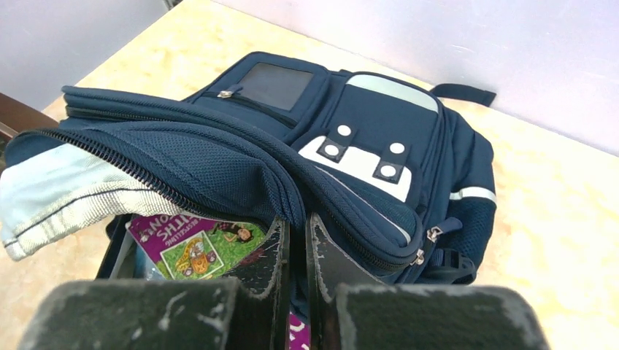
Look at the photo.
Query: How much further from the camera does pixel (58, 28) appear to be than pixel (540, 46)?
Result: Roughly 0.18 m.
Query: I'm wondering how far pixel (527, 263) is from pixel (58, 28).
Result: Somewhere around 0.75 m.
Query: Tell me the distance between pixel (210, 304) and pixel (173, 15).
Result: Around 0.69 m.
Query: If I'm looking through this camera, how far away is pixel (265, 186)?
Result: Maybe 0.13 m.
